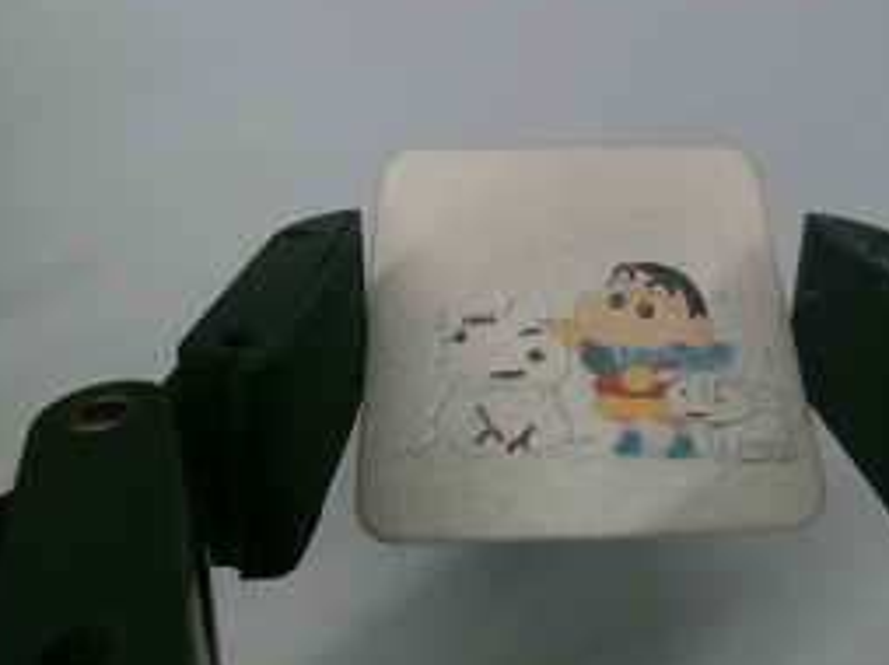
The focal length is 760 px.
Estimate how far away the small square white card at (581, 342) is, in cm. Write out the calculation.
Physical size ~ 5.0 cm
Edges: (369, 347), (789, 339)
Size in pixels = sqrt((789 - 369)**2 + (347 - 339)**2) = 420 px
Distance from the camera = focal length * physical size / size in pixels = 760 * 5.0 / 420 = 9.0 cm
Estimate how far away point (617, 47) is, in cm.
20.0
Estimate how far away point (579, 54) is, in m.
0.197
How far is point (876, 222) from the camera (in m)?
0.175
